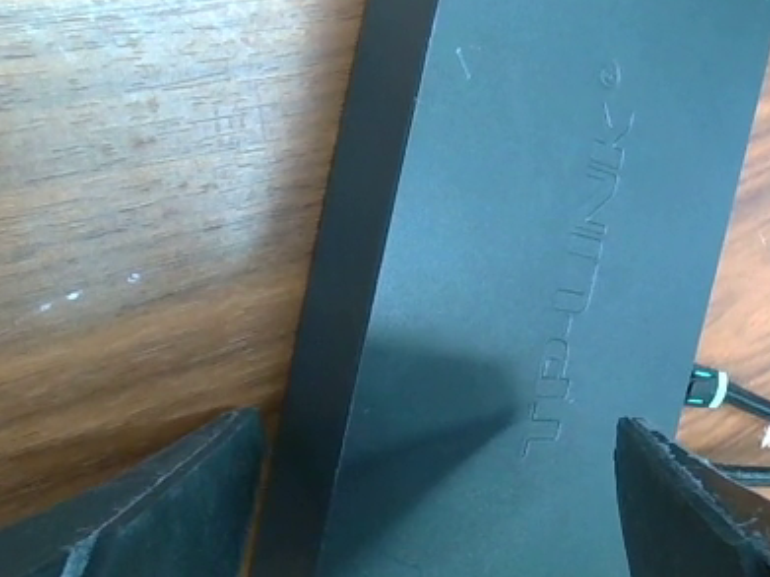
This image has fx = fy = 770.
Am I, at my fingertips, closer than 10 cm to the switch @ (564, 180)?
Yes.

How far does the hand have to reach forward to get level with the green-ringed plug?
Roughly 4.8 cm.

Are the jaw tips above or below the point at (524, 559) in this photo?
Above.

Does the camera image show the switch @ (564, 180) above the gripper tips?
Yes.

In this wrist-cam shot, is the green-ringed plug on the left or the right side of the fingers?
Right.

